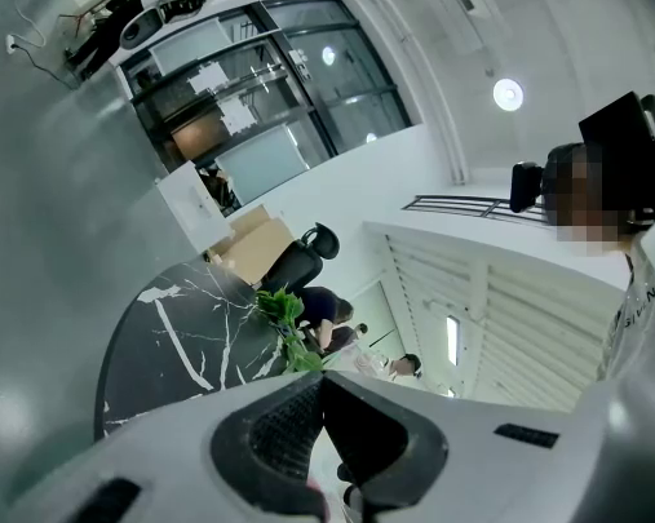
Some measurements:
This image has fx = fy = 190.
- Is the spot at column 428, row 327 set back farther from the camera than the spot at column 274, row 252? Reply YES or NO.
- YES
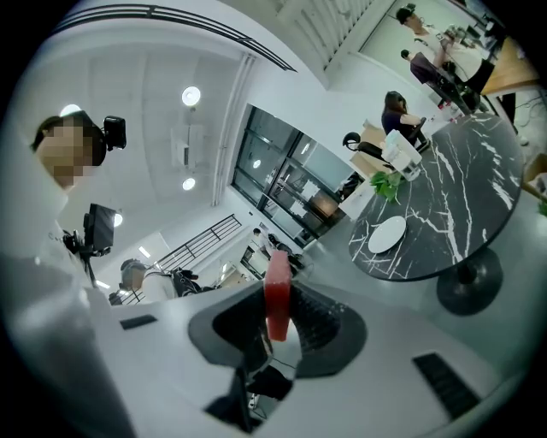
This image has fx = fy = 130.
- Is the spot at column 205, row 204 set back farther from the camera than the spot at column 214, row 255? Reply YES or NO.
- YES
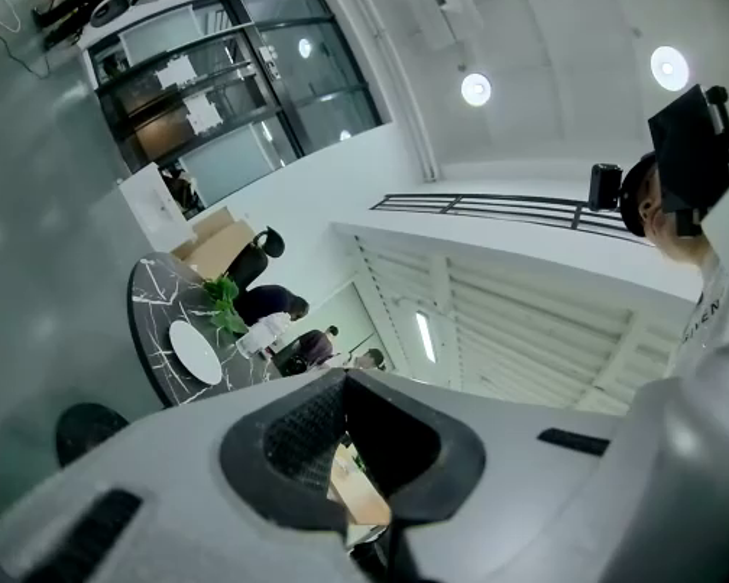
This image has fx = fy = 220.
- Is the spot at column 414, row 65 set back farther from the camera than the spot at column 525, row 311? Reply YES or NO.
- YES
